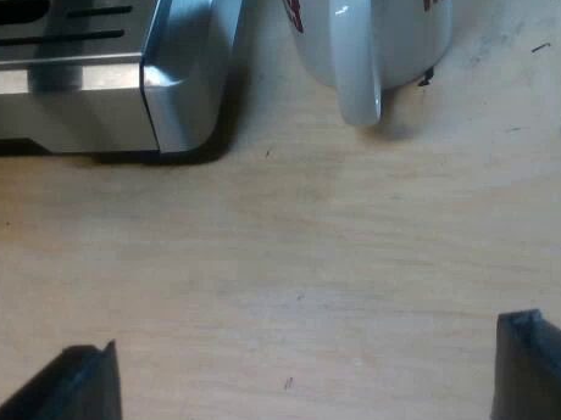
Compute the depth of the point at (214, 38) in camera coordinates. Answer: 35.2 centimetres
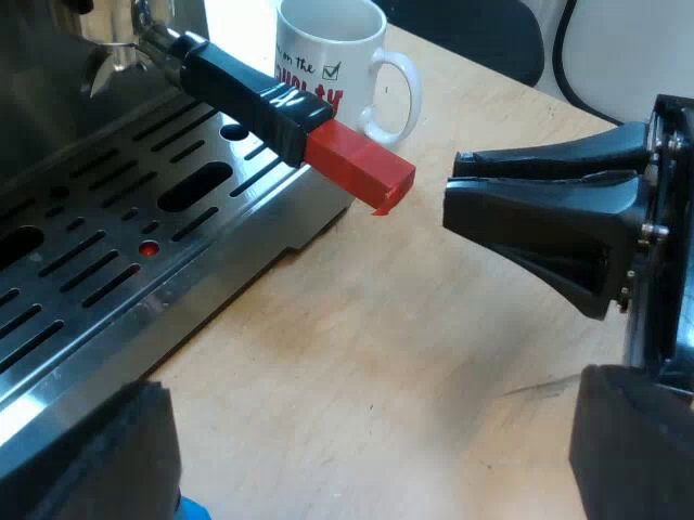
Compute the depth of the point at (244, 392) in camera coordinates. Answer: 37.3 centimetres
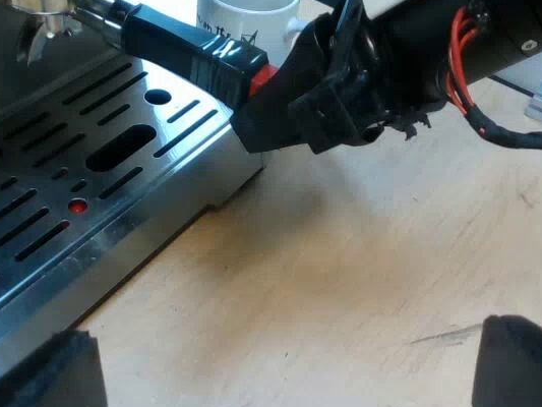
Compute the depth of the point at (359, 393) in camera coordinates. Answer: 36.4 centimetres
